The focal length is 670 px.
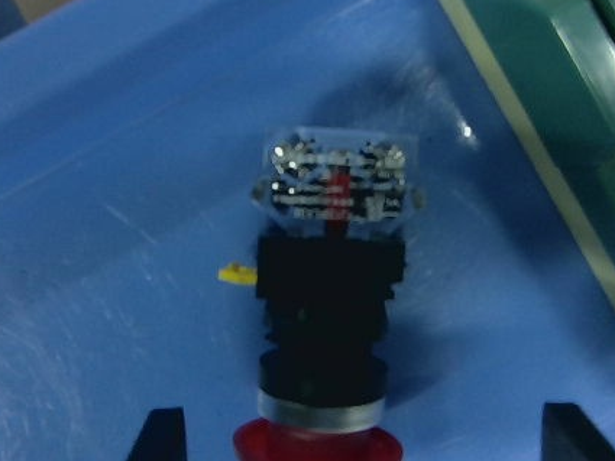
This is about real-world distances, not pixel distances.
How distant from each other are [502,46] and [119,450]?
0.136m

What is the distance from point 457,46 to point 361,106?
0.094 ft

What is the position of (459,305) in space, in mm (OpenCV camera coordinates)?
(39, 19, 175)

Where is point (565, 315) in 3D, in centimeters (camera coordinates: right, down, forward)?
(6.7, 2.2, 17.6)

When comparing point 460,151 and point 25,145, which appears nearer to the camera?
point 25,145

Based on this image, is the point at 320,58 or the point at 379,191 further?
the point at 320,58

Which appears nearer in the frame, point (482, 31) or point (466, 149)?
point (482, 31)

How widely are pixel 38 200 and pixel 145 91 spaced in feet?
0.129

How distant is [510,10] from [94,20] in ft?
0.276

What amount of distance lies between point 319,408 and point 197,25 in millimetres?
85

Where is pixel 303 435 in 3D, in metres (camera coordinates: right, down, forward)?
(-0.001, 0.043, 0.146)

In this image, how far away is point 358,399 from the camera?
145 millimetres

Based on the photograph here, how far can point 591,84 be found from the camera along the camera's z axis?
4.85 inches

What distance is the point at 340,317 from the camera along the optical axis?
0.474ft

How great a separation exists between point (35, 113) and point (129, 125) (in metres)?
0.027

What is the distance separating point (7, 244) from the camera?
6.56 inches

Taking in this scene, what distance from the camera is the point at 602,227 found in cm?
15.2

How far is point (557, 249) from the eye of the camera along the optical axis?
0.571ft

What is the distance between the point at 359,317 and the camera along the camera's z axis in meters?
0.145

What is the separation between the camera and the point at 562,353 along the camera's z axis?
177 mm

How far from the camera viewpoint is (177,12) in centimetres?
13.5
